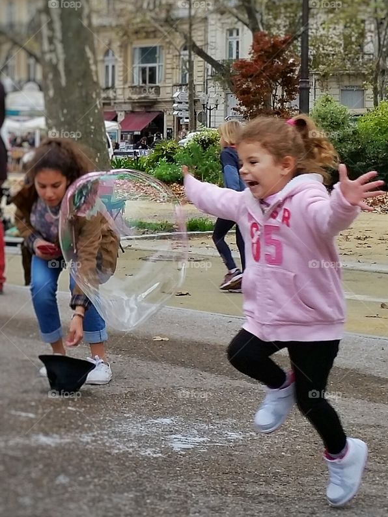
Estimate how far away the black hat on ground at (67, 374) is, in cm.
435.9
